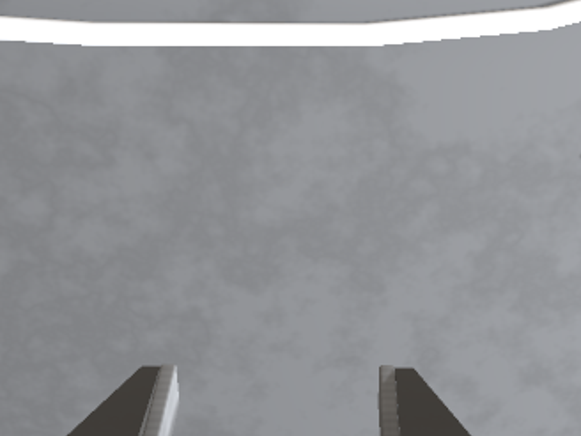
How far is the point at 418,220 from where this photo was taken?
0.777ft

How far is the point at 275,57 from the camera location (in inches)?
8.48

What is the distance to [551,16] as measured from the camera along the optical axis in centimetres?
20.5

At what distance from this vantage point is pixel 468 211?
0.773 feet

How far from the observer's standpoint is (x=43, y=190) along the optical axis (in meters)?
0.232

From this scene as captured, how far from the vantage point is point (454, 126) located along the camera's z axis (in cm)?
22.4

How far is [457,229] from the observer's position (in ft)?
0.781

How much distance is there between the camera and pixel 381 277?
0.245 meters
